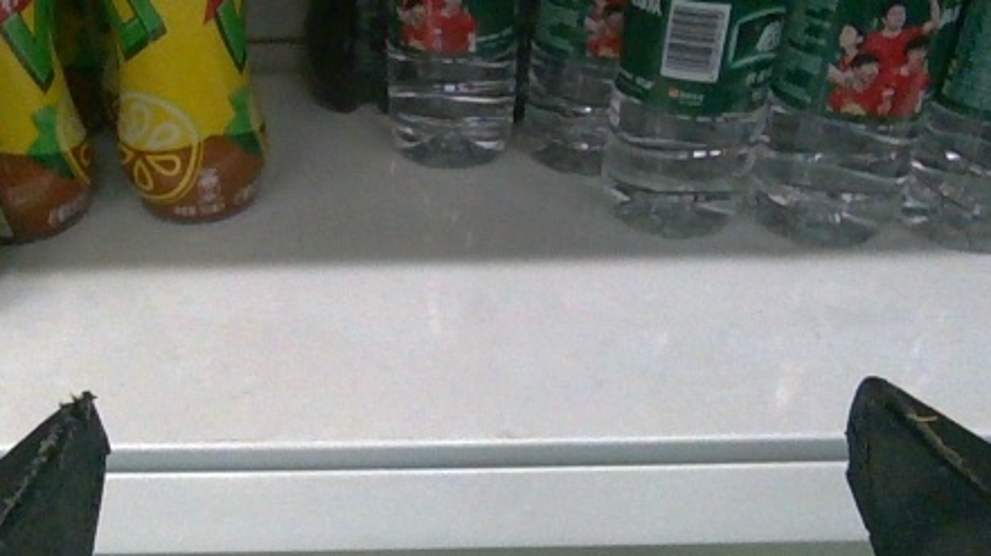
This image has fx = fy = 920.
How far must the arm move sideways so the gripper is aligned with the green label located at column 701, row 39?
a. left 0.114 meters
b. right 0.114 meters
b
How far ahead, along the approach direction, is the green label located at column 701, row 39 from the gripper fingers?
a. 0.136 meters
b. 0.268 meters
b
